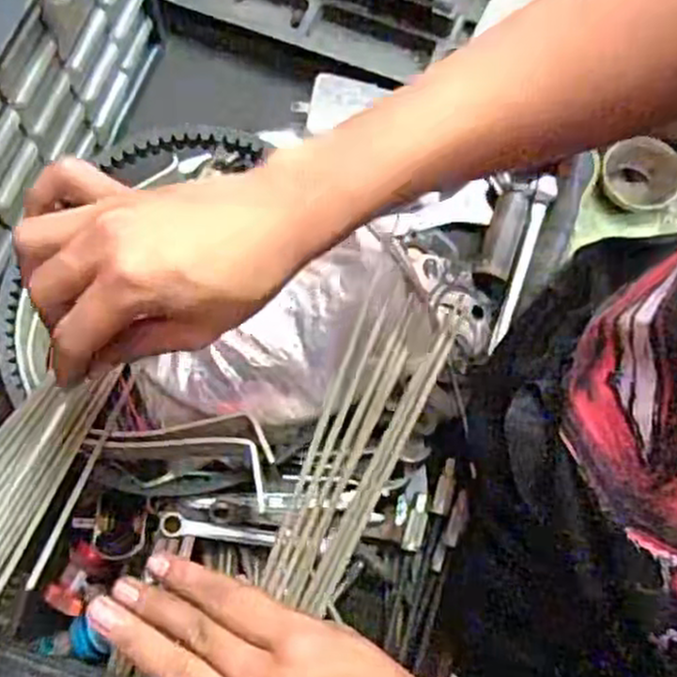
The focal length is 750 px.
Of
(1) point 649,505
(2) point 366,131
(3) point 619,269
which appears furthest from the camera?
(3) point 619,269

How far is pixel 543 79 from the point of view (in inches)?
13.79

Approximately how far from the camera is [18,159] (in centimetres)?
48.1

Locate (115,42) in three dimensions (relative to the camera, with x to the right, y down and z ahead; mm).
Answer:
(-169, -224, 547)

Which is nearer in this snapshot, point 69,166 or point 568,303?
point 69,166

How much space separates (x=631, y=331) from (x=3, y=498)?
1.132 ft

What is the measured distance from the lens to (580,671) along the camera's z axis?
1.544ft

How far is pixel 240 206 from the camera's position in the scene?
0.353 meters

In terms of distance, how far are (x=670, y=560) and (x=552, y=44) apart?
8.86 inches

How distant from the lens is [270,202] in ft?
1.160

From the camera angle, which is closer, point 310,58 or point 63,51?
point 63,51

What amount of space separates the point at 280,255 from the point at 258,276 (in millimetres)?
14

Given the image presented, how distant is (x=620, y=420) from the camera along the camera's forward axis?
0.357m

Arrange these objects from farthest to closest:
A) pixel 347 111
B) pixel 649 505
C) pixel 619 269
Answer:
pixel 347 111, pixel 619 269, pixel 649 505

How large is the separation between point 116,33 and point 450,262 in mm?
314

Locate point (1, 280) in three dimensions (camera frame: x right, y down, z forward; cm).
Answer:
(-23.4, -4.0, 49.7)

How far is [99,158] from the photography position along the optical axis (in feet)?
1.977

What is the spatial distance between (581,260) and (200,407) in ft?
0.869

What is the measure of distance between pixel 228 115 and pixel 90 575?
416 mm

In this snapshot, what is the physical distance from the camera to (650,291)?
1.193 feet

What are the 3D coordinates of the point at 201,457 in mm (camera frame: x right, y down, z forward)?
(-92, 79, 491)

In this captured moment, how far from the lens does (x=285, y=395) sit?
1.671ft

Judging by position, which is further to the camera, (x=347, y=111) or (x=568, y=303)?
(x=347, y=111)
